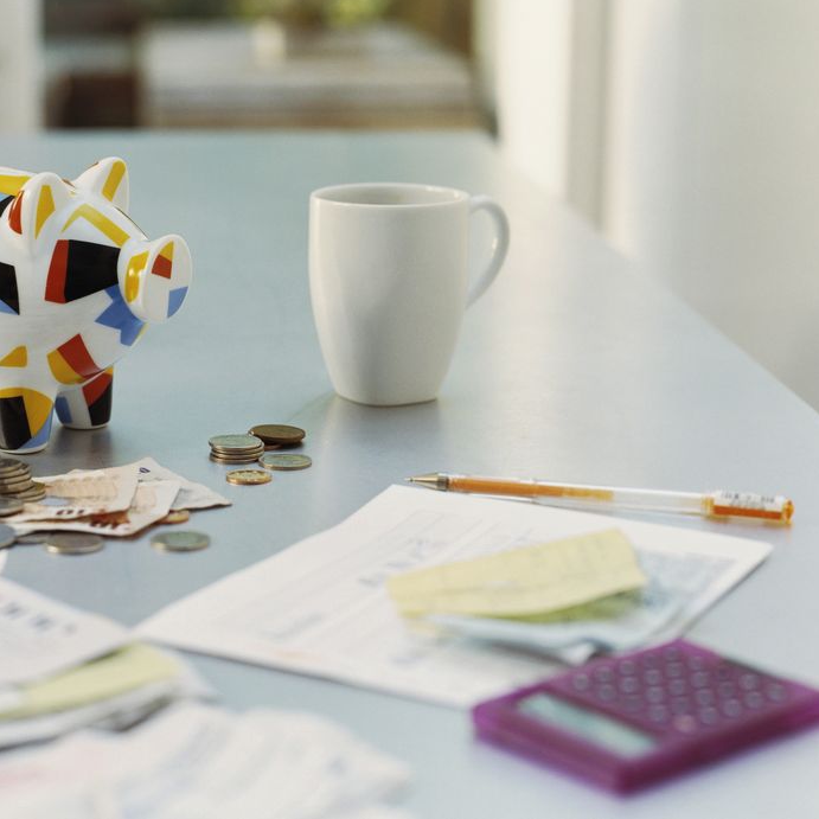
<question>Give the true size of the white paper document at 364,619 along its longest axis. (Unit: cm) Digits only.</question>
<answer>21.3</answer>
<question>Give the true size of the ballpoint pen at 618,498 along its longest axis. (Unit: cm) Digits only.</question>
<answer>14.5</answer>
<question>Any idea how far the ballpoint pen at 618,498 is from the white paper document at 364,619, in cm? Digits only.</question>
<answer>15.0</answer>
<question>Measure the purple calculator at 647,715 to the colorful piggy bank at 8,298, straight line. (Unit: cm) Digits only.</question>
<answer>32.9</answer>
